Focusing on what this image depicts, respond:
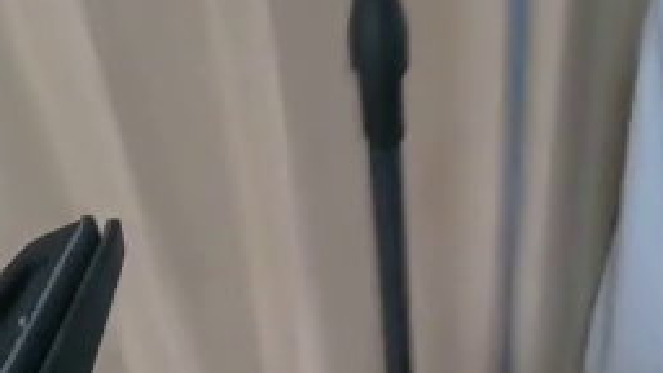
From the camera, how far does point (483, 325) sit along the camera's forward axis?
35.85 inches

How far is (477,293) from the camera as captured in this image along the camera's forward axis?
88.4cm

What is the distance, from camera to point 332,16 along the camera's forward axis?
2.376 ft

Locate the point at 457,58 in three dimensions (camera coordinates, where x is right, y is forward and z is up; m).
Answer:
(0.105, 0.719, 0.106)

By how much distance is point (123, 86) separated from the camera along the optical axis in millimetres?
776

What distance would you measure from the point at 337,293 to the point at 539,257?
218mm

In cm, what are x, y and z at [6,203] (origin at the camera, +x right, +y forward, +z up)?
(-33.4, 87.8, -1.9)

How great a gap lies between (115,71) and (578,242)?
1.625 ft

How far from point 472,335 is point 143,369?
40.5 cm

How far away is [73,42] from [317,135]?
0.224m

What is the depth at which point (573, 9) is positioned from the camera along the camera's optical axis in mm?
712

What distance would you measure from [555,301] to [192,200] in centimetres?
40.7

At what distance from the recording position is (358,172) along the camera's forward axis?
2.696ft

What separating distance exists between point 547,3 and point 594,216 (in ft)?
0.871

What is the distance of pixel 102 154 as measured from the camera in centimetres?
81.6

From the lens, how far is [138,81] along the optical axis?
2.522 ft

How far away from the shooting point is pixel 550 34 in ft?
2.389

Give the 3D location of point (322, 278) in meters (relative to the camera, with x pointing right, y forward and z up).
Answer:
(-0.010, 0.890, -0.098)
